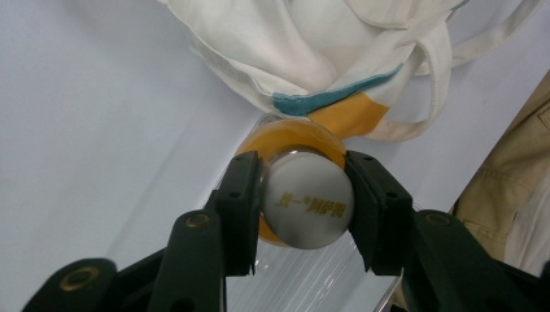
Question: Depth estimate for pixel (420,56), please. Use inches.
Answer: 7.7 in

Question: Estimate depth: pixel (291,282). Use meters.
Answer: 0.286 m

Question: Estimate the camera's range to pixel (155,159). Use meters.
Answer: 0.270 m

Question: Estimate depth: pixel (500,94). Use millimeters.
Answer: 286 mm

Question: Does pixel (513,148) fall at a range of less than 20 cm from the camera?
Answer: no

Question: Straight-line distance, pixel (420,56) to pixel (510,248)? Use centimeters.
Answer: 31.0 cm

